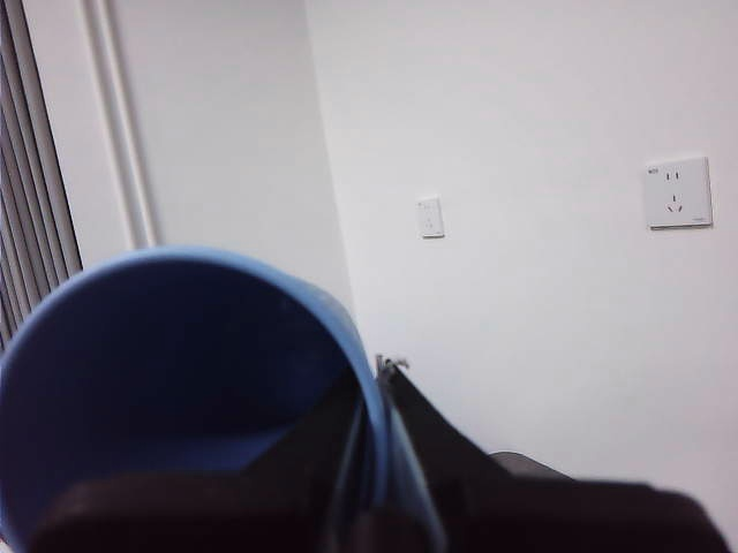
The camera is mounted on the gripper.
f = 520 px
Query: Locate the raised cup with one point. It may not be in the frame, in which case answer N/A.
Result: <151, 381>
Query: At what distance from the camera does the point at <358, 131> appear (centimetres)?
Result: 117.4
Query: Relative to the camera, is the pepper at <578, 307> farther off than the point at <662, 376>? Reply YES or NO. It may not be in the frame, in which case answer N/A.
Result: N/A
